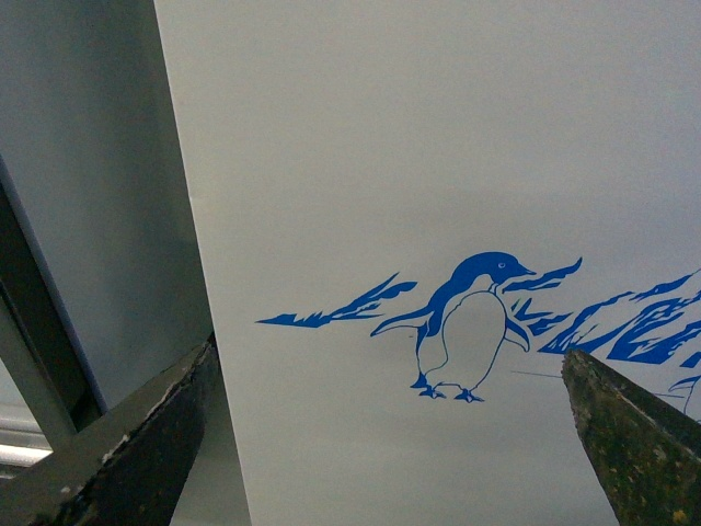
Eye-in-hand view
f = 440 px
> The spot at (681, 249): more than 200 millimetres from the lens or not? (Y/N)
Y.
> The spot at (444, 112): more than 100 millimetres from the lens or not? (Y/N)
Y.
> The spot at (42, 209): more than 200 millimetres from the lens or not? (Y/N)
Y.
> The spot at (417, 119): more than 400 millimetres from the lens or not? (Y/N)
N.
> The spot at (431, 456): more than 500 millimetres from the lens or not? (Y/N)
N.
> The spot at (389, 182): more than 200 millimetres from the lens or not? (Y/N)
Y.
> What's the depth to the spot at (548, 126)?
216 millimetres.
